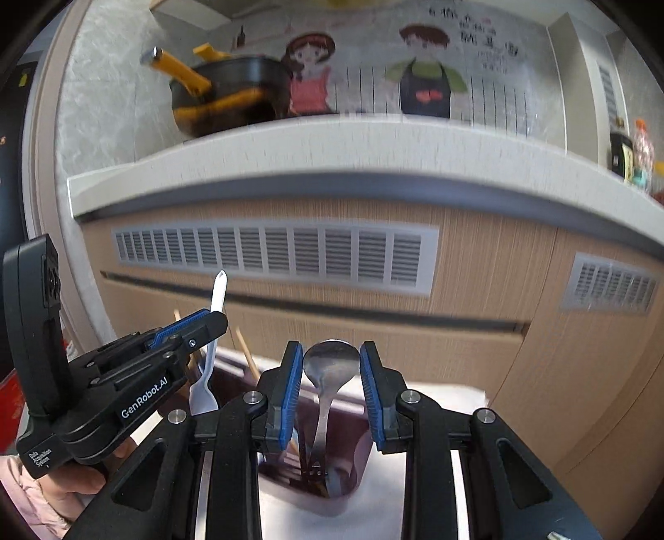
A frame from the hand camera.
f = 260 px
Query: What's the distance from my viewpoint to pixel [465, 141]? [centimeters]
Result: That's 18.0 centimeters.
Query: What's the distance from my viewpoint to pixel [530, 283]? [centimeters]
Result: That's 23.6 centimeters.
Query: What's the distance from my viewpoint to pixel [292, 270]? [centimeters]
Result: That's 30.8 centimeters.
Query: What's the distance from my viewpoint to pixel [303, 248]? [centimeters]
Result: That's 29.2 centimeters.
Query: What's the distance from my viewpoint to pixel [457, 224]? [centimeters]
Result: That's 23.6 centimeters.
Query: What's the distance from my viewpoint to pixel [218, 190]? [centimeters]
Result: That's 28.6 centimeters.
